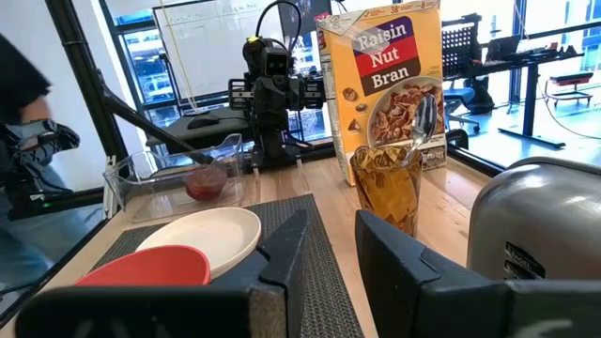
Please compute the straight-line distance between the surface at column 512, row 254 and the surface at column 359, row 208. around 36 cm
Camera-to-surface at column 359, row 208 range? around 51 cm
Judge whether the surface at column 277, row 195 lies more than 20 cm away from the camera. yes
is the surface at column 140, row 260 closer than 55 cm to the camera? yes
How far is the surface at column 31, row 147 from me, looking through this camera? around 69 cm
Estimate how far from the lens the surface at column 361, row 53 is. around 52 cm
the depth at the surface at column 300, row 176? around 69 cm
